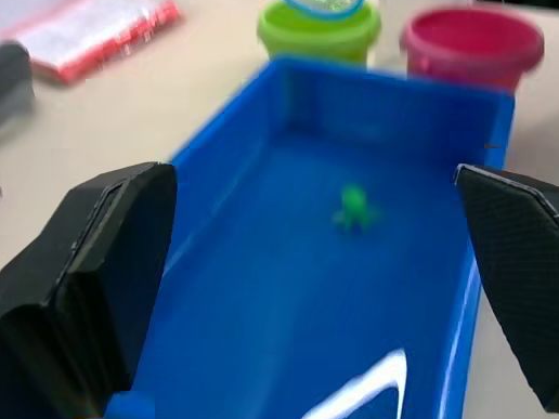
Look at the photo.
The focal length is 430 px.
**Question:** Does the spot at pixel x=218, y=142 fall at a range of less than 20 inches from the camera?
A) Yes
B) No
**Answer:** A) Yes

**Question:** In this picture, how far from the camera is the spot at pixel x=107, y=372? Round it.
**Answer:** 3 inches

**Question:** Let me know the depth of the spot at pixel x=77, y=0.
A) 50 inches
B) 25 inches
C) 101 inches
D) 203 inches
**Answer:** B) 25 inches

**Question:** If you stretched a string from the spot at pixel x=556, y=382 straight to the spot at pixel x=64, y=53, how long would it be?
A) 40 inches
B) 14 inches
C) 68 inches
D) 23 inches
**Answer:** D) 23 inches

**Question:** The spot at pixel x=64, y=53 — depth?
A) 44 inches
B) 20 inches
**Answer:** B) 20 inches

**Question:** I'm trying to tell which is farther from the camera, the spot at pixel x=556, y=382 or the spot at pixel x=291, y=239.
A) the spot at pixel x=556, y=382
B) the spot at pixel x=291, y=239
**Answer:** B) the spot at pixel x=291, y=239

